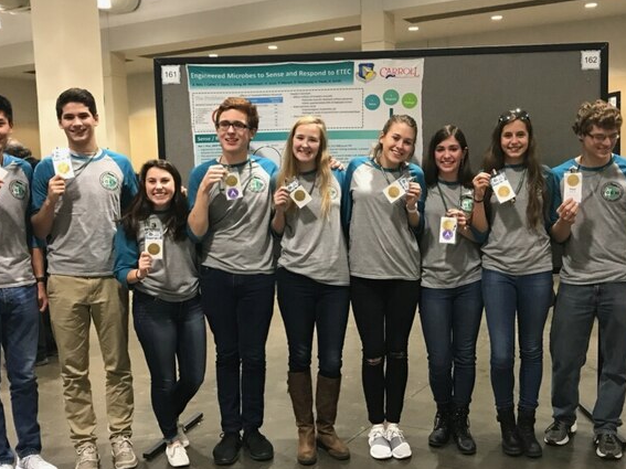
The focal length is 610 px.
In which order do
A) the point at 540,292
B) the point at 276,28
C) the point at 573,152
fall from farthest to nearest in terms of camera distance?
the point at 276,28
the point at 573,152
the point at 540,292

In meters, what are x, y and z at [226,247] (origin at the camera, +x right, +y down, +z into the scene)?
(-0.38, 0.06, 2.75)

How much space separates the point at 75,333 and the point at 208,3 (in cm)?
809

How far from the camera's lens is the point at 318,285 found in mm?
2725

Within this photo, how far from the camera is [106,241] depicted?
2774 millimetres

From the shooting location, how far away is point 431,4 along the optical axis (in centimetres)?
815

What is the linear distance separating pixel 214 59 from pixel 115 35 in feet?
27.6

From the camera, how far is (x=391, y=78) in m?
3.38

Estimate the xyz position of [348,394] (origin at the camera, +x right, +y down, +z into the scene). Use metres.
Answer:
(0.22, 1.00, 3.80)

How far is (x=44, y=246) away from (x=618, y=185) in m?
2.61

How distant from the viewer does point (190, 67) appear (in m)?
3.45

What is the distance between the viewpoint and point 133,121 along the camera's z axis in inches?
580

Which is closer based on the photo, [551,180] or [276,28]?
[551,180]

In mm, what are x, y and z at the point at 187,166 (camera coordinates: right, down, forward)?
(-715, -390, 3522)

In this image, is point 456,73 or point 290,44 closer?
point 456,73

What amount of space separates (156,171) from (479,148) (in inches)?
68.8

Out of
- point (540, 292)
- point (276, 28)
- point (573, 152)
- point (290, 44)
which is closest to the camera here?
point (540, 292)

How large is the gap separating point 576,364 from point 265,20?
779 centimetres

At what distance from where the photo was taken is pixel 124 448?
2.92 m

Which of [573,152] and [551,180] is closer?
[551,180]

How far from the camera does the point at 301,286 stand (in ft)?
8.93

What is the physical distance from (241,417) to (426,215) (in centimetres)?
132

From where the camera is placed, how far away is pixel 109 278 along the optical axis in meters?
2.80
